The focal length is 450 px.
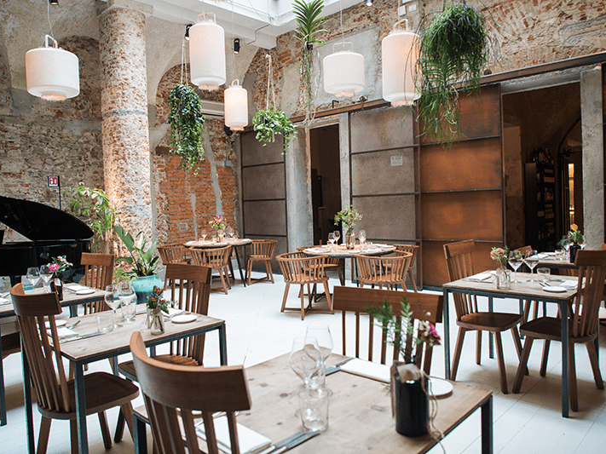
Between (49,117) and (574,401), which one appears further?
(49,117)

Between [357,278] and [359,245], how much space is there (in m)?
1.01

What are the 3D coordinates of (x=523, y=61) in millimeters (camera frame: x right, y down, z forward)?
(3006, -2253, 6209)

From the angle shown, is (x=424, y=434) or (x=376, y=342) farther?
(x=376, y=342)

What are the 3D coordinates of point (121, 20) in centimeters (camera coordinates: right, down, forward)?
(-281, -321, 692)

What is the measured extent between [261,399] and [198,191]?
28.1ft

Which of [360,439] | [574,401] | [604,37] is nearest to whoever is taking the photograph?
[360,439]

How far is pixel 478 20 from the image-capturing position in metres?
2.96

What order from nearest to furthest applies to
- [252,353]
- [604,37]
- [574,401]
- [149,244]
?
[574,401] < [252,353] < [604,37] < [149,244]

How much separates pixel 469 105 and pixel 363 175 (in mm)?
2063

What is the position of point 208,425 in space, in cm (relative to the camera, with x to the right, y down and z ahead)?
(-22, 46, 104)

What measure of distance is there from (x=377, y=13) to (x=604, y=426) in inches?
269

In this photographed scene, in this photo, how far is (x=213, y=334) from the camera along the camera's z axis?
5.20 meters

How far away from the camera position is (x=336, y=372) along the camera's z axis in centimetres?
180

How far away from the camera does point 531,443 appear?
2627 mm

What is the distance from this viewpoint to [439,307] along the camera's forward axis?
1914 millimetres

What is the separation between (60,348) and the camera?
2145 millimetres

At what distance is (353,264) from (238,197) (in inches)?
156

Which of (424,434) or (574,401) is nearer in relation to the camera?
(424,434)

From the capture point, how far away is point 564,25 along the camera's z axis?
5.87m

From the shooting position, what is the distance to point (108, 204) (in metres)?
7.08

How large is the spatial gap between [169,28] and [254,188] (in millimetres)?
3560

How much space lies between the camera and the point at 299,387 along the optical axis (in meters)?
1.64
